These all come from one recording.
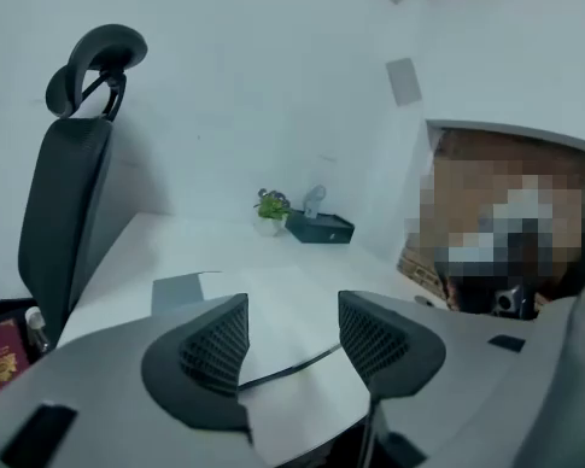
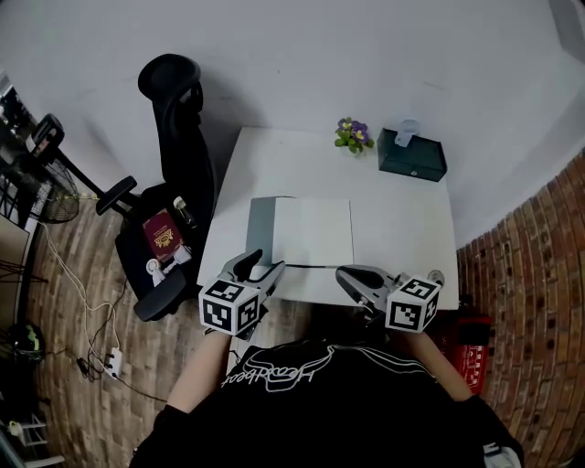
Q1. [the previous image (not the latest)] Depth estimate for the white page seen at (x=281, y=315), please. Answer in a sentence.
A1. Its depth is about 29.7 centimetres.

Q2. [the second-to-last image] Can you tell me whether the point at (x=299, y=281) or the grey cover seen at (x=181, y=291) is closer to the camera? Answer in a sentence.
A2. The grey cover seen at (x=181, y=291) is the nearer one.

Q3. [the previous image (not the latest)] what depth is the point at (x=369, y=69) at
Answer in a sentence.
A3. The camera is 55.9 centimetres from the point at (x=369, y=69).

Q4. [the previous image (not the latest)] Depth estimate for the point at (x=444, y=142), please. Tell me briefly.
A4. Depth: 68.6 centimetres.

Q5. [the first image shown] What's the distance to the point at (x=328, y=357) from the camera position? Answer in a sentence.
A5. It's about 24.1 centimetres away.

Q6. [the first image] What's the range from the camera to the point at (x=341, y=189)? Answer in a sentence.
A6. That's 75.8 centimetres.

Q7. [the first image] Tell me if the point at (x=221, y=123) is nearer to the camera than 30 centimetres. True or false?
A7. false

